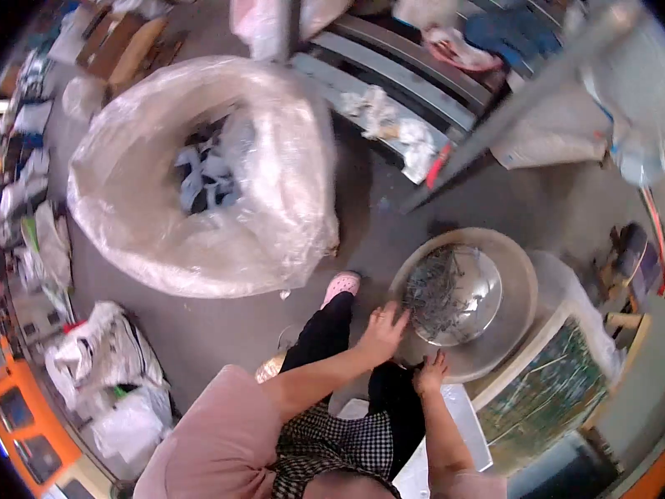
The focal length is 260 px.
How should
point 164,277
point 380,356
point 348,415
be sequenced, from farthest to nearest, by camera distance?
point 348,415 → point 164,277 → point 380,356

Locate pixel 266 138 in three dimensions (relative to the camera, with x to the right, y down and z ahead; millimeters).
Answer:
(-141, -234, 491)

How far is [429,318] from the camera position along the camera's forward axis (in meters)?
0.882

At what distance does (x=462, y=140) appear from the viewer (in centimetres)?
51.9

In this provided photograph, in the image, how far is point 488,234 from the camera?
2.422ft

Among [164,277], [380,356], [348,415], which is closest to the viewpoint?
[380,356]

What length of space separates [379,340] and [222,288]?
1.228ft

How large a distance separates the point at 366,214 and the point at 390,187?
13.2 centimetres

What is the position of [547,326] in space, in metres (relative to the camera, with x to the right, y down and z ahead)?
(0.714, 0.251, 0.597)

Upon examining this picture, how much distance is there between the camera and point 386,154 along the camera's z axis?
848 millimetres

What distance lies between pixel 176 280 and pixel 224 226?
0.631 feet

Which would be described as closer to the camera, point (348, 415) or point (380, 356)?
point (380, 356)

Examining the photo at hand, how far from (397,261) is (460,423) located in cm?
62.4

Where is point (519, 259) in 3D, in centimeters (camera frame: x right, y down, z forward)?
(62.7, 2.8, 69.3)

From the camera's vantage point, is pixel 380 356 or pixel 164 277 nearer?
pixel 380 356

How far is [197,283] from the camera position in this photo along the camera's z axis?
544mm

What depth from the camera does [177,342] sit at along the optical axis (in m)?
1.159

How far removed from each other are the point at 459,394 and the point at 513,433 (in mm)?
438

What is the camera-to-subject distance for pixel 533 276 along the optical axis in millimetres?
664

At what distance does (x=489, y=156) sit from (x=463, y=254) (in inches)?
15.58

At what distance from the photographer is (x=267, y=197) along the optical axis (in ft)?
1.870

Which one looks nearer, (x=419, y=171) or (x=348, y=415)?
(x=419, y=171)

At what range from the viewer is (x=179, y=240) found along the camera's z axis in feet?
1.935
